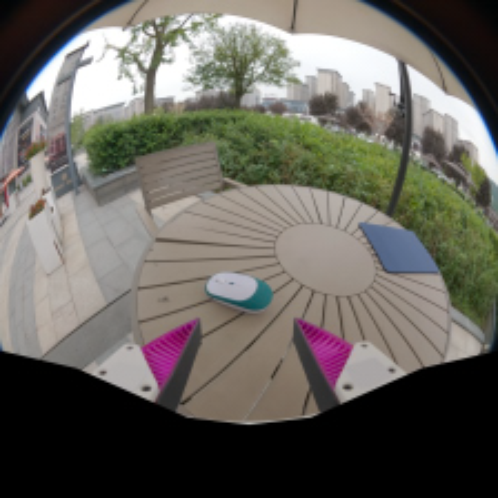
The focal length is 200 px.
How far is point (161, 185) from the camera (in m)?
0.86
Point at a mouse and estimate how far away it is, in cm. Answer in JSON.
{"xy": [238, 292], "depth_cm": 27.8}
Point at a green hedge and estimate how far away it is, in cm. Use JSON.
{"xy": [252, 147], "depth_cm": 218.2}
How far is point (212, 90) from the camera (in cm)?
405.6
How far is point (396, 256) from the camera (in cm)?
38.7
